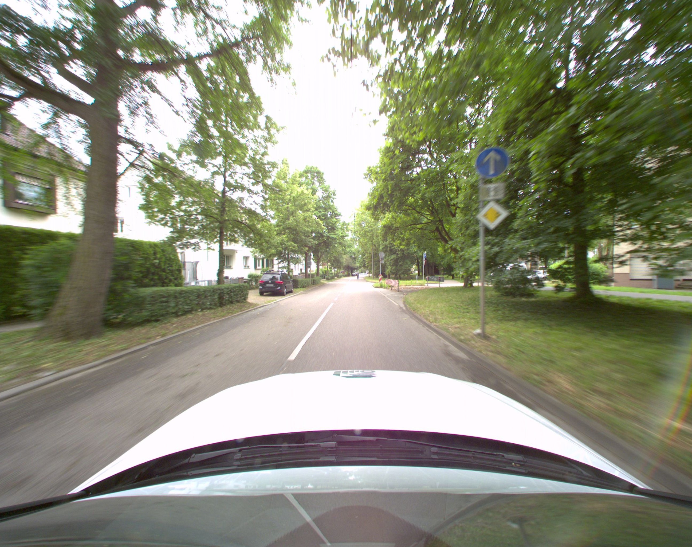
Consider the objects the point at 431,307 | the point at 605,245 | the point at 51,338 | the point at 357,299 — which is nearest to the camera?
the point at 51,338

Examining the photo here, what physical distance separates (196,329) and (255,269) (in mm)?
25835

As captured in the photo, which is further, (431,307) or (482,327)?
(431,307)

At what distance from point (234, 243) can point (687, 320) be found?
1582cm

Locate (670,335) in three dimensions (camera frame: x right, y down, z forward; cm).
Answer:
(581, 114, 470)

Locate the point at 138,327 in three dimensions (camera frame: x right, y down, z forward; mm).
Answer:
(-5207, 1335, 6366)

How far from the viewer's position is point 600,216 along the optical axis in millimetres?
5659

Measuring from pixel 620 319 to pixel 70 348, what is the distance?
11.4 metres

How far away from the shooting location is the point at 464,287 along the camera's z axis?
1786cm

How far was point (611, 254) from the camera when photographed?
558 cm

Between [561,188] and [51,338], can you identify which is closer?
[51,338]

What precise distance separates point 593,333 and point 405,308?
21.1 feet

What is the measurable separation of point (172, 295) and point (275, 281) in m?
10.4

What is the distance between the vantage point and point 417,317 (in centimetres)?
865

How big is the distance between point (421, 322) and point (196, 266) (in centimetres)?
1960

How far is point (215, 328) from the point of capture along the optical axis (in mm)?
7421

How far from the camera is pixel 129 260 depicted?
22.3 ft

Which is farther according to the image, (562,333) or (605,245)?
(605,245)

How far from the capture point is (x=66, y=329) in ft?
15.7

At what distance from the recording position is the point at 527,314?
7.10 metres

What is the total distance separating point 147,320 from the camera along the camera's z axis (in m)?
6.68

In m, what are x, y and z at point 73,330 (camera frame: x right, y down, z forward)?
(-5.12, 1.06, 4.78)

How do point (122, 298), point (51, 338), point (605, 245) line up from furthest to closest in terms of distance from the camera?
point (605, 245) → point (122, 298) → point (51, 338)
